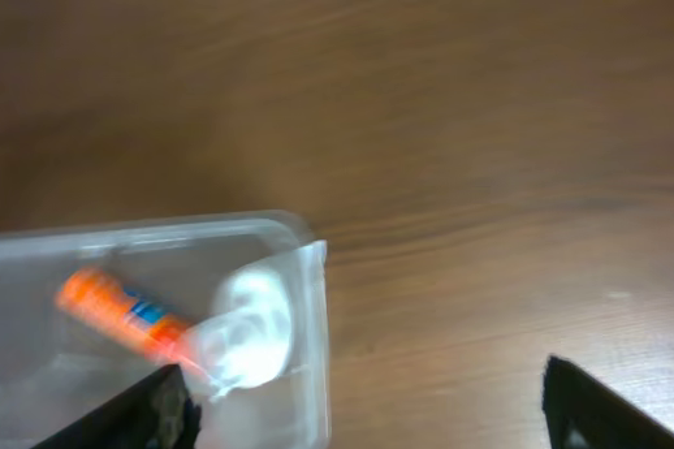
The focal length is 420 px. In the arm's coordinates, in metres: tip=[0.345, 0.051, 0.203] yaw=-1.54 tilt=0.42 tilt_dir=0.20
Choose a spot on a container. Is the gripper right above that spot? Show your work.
Container: at (30, 368)
Going straight down, the gripper lands at: (372, 276)
Gap right in the image: about -0.270 m
Gap up in the image: about -0.079 m
Image right, in the arm's axes = (cos(yaw), sin(yaw)) = (cos(-1.54), sin(-1.54)) = (0.031, -1.000)
Image up, in the arm's axes = (-sin(yaw), cos(yaw)) = (1.000, 0.031)
Move = gap right * image right + gap up * image up = -0.270 * (0.031, -1.000) + (-0.079) * (1.000, 0.031) = (-0.087, 0.268) m
New position = tip + move = (0.345, 0.051) + (-0.087, 0.268) = (0.258, 0.319) m
Distance to move = sqrt((-0.087)^2 + 0.268^2) = 0.282 m
Lined up (within 0.02 m)? 0.282 >= 0.02, so no
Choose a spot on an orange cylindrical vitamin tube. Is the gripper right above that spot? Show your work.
Orange cylindrical vitamin tube: at (94, 297)
Going straight down, the gripper lands at: (372, 276)
Gap right in the image: about -0.201 m
Gap up in the image: about -0.017 m
Image right, in the arm's axes = (cos(yaw), sin(yaw)) = (cos(-1.54), sin(-1.54)) = (0.031, -1.000)
Image up, in the arm's axes = (-sin(yaw), cos(yaw)) = (1.000, 0.031)
Move = gap right * image right + gap up * image up = -0.201 * (0.031, -1.000) + (-0.017) * (1.000, 0.031) = (-0.023, 0.200) m
New position = tip + move = (0.345, 0.051) + (-0.023, 0.200) = (0.322, 0.251) m
Distance to move = sqrt((-0.023)^2 + 0.200^2) = 0.201 m
Lined up (within 0.02 m)? 0.201 >= 0.02, so no
